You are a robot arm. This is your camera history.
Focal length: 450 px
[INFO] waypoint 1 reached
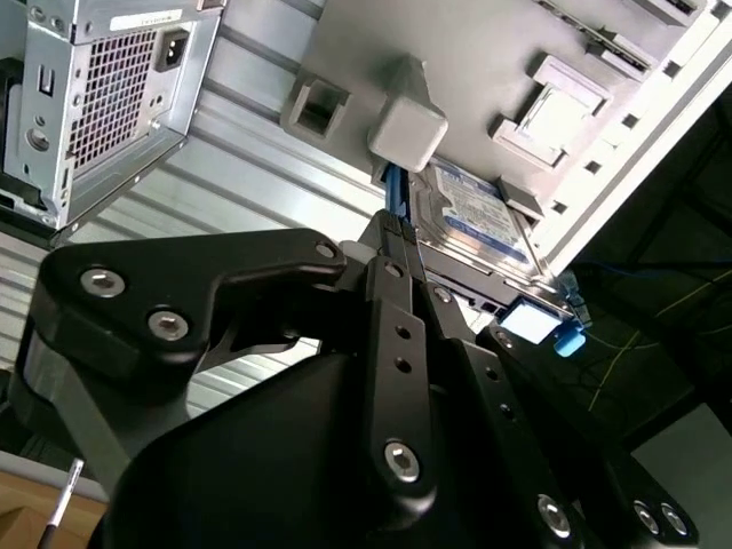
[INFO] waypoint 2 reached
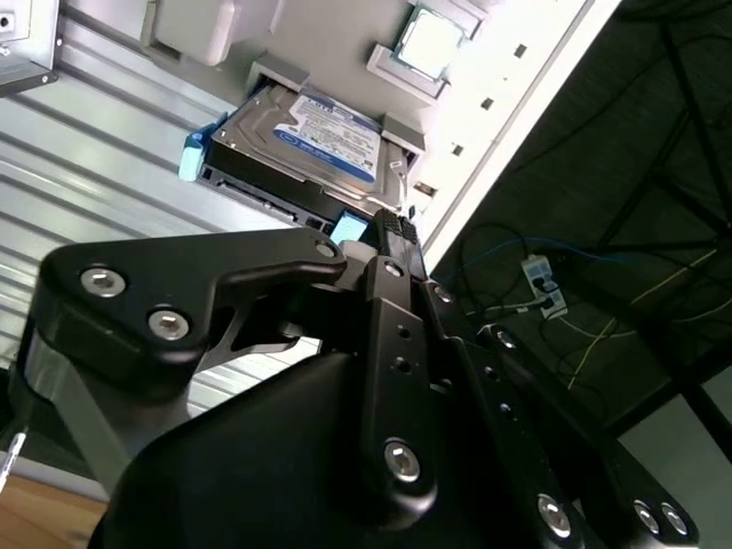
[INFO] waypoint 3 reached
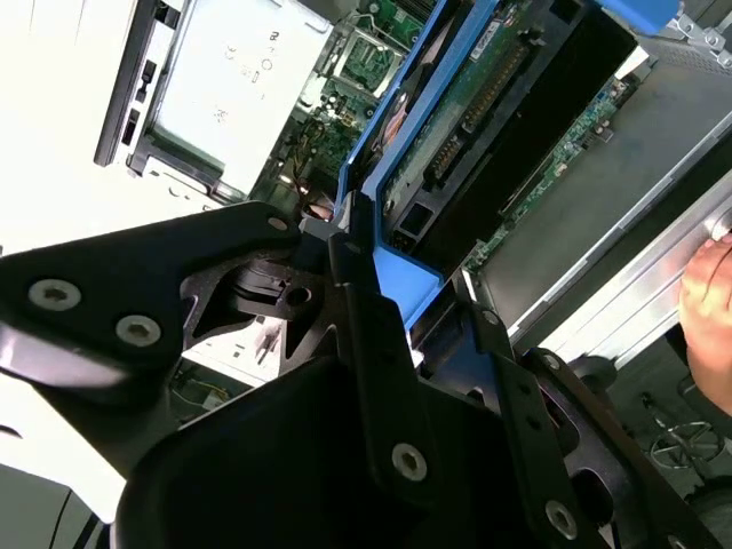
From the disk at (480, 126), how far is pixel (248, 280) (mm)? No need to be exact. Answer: 70 millimeters.
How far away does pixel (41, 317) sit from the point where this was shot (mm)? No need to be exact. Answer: 62 millimeters.
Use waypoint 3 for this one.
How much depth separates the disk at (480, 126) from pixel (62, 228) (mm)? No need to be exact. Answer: 421 millimeters.
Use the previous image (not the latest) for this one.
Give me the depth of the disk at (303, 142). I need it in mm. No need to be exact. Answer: 240 millimeters.
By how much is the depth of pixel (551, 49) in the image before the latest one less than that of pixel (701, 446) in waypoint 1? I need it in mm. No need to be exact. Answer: 1208 millimeters.
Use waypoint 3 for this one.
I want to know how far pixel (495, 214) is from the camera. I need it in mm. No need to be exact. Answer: 125 millimeters.
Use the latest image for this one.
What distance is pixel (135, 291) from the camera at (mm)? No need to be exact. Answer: 73 millimeters.
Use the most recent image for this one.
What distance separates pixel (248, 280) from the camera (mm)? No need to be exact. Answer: 104 millimeters.
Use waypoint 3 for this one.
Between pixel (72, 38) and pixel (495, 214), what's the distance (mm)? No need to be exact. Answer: 287 millimeters.
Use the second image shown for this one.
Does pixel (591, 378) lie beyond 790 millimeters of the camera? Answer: Yes.
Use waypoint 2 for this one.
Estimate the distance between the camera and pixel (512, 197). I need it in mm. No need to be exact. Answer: 1242 millimeters.
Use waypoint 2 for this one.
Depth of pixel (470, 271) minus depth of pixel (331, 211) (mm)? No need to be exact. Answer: 1165 millimeters.
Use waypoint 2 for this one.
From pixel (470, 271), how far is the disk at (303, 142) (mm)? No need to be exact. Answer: 1198 millimeters.
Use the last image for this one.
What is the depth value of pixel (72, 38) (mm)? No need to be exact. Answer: 271 millimeters.
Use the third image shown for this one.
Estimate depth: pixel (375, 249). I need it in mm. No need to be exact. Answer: 126 millimeters.
